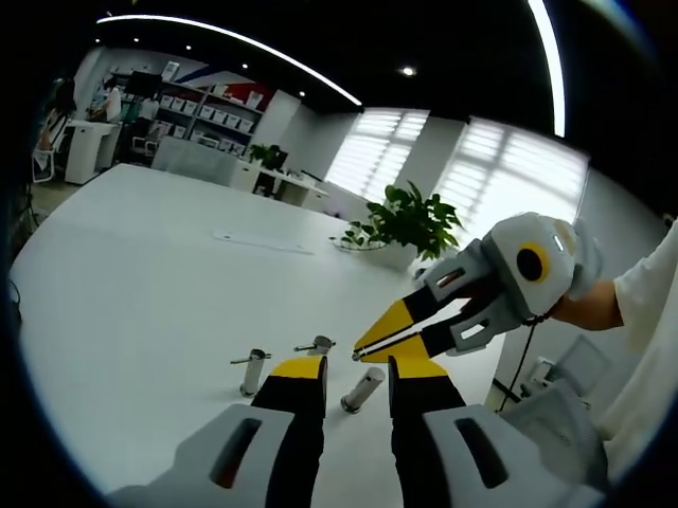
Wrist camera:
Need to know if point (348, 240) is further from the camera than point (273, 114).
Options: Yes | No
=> No
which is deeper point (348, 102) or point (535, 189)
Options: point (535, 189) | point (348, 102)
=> point (348, 102)
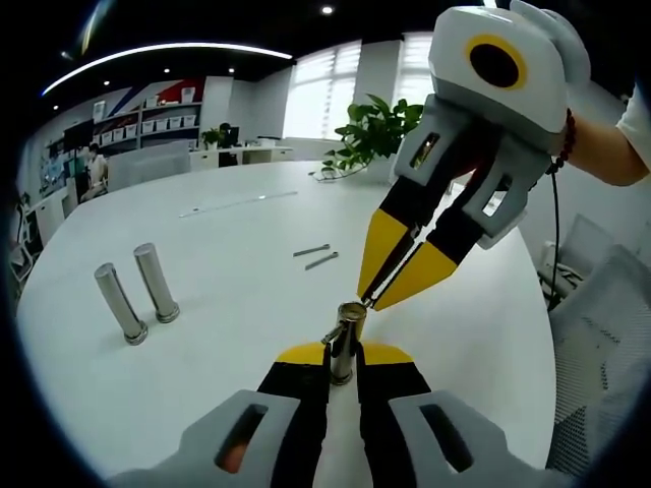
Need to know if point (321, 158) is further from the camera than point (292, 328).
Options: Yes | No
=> Yes
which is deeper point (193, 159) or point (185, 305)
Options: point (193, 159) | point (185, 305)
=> point (193, 159)
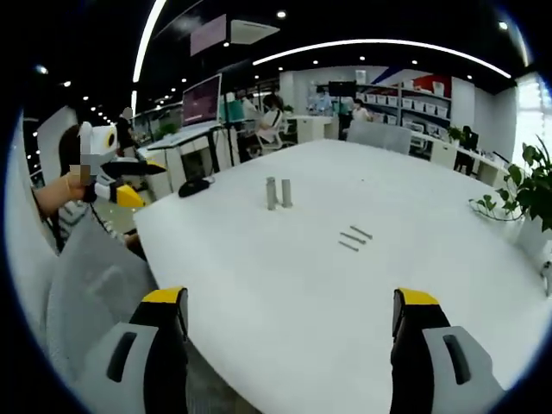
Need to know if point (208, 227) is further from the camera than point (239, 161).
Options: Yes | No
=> No
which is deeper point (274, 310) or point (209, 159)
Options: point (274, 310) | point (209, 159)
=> point (209, 159)
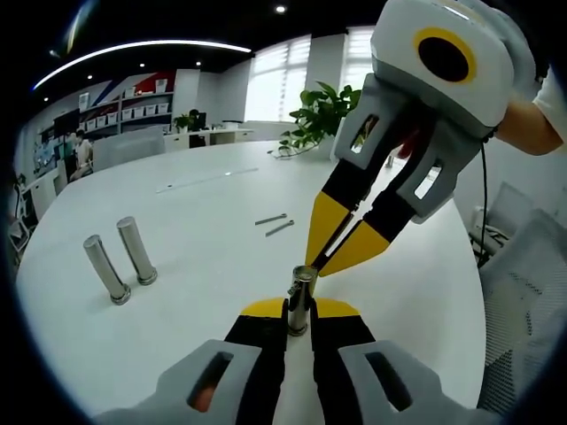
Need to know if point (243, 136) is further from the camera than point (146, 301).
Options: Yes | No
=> Yes
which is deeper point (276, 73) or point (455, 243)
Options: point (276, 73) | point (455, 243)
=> point (276, 73)
